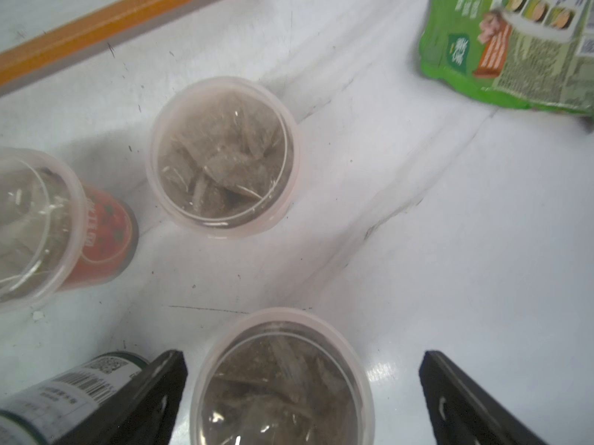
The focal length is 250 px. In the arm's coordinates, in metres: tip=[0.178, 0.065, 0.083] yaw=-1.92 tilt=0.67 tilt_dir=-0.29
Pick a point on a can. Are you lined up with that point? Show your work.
Can: at (51, 397)
Spot straight below the gripper: (310, 328)
Gap right in the image: about -0.117 m
Gap up in the image: about -0.020 m
Image right, in the arm's axes = (cos(yaw), sin(yaw)) = (cos(-1.92), sin(-1.92)) = (-0.342, -0.940)
Image up, in the arm's axes = (-sin(yaw), cos(yaw)) = (0.940, -0.342)
Move = gap right * image right + gap up * image up = -0.117 * (-0.342, -0.940) + (-0.020) * (0.940, -0.342) = (0.021, 0.117) m
Goal = tip + move = (0.178, 0.065) + (0.021, 0.117) = (0.199, 0.182) m
Distance to move = sqrt(0.021^2 + 0.117^2) = 0.119 m
Lined up (within 0.02 m)? 0.119 >= 0.02, so no
